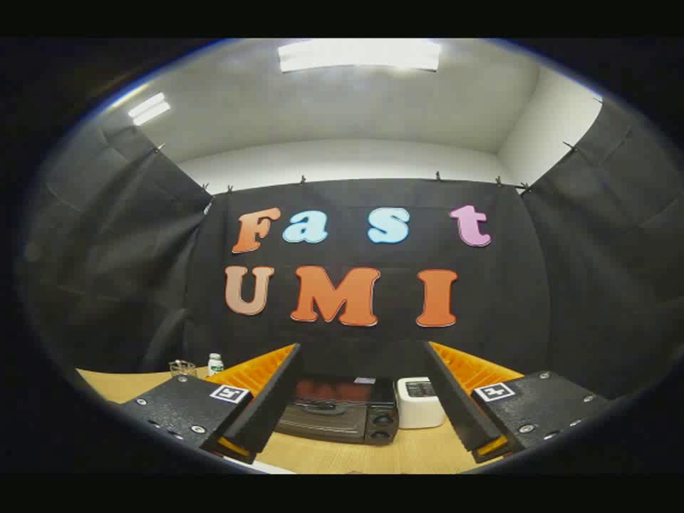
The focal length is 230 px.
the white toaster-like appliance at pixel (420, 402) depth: 0.406 m.
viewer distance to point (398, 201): 1.079 m.
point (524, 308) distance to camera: 0.740 m.
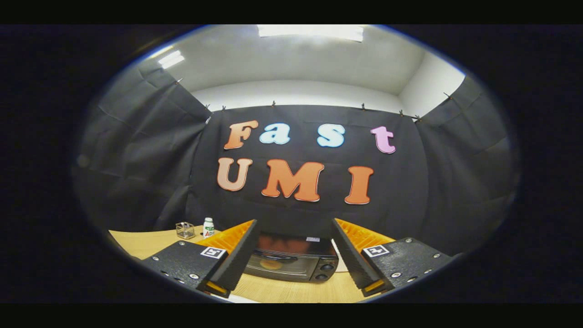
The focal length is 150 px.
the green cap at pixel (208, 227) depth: 0.593 m.
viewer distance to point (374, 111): 0.999 m.
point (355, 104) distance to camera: 1.550 m.
